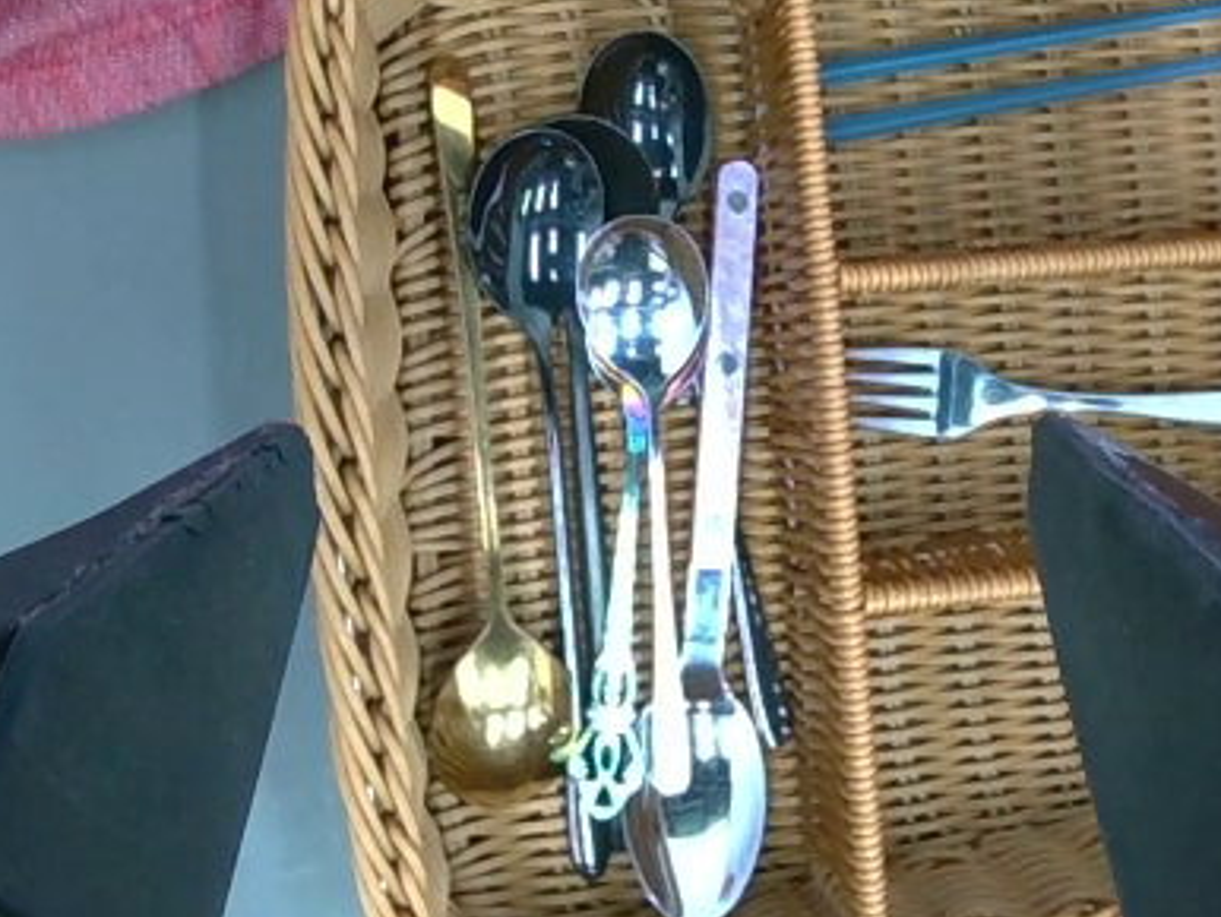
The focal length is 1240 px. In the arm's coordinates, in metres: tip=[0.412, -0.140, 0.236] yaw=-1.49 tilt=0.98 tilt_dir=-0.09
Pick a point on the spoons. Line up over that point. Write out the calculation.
Spoons: at (643, 308)
Where the gripper would land: (501, 423)
Gap right in the picture ≈ 0.035 m
Gap up in the picture ≈ 0.030 m
Picture right, in the arm's axes = (cos(yaw), sin(yaw)) = (cos(-1.49), sin(-1.49)) = (0.081, -0.997)
Picture up, in the arm's axes = (-sin(yaw), cos(yaw)) = (0.997, 0.081)
Move = gap right · picture right + gap up · picture up = 0.035 · (0.081, -0.997) + 0.030 · (0.997, 0.081) = (0.033, -0.032) m
Target = tip + move = (0.412, -0.140) + (0.033, -0.032) = (0.445, -0.172) m
Distance to move = √(0.033² + (-0.032)²) = 0.046 m
Lined up to begin with (within 0.02 m)? 0.046 ≥ 0.02, so no
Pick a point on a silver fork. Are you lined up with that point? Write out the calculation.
Silver fork: at (1102, 393)
Where the gripper would land: (501, 423)
Gap right in the picture ≈ 0.188 m
Gap up in the picture ≈ 0.008 m
Picture right, in the arm's axes = (cos(yaw), sin(yaw)) = (cos(-1.49), sin(-1.49)) = (0.081, -0.997)
Picture up, in the arm's axes = (-sin(yaw), cos(yaw)) = (0.997, 0.081)
Move = gap right · picture right + gap up · picture up = 0.188 · (0.081, -0.997) + 0.008 · (0.997, 0.081) = (0.023, -0.187) m
Target = tip + move = (0.412, -0.140) + (0.023, -0.187) = (0.435, -0.327) m
Distance to move = √(0.023² + (-0.187)²) = 0.188 m
Lined up (within 0.02 m)? 0.188 ≥ 0.02, so no
